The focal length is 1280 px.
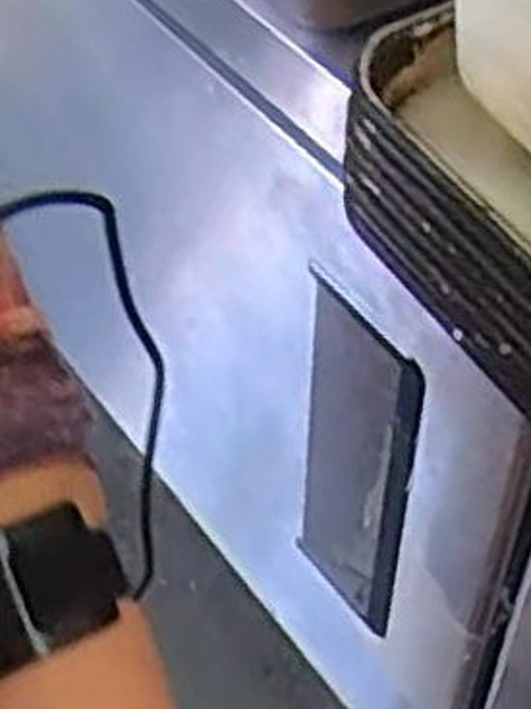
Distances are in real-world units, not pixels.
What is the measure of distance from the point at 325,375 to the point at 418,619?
0.188 meters

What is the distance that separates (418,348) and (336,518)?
0.276m

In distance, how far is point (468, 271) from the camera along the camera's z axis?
45.9 centimetres

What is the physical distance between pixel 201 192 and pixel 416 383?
8.04 inches

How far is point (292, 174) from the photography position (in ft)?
2.294

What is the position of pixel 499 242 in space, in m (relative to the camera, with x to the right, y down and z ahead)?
(0.080, -0.038, 0.432)

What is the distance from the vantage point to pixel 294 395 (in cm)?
86.9

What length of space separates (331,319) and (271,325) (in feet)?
0.280

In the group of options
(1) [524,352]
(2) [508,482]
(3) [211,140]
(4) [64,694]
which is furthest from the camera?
(3) [211,140]

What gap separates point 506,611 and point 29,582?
46.5cm

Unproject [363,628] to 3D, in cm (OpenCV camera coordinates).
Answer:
(7.4, 20.3, 96.9)

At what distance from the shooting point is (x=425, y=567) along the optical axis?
824 mm

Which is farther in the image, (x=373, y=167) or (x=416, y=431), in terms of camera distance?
(x=416, y=431)

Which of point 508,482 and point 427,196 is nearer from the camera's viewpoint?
point 427,196

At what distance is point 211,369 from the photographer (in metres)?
0.958

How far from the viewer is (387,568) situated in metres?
0.888

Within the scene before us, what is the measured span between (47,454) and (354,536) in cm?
58.4

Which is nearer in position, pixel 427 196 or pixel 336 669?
pixel 427 196

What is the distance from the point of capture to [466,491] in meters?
0.723

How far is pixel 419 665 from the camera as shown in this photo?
2.998 feet

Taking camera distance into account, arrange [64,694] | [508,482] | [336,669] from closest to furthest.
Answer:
[64,694], [508,482], [336,669]

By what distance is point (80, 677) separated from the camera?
345 millimetres

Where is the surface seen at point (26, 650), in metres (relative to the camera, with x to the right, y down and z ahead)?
(-0.062, 0.076, 0.341)
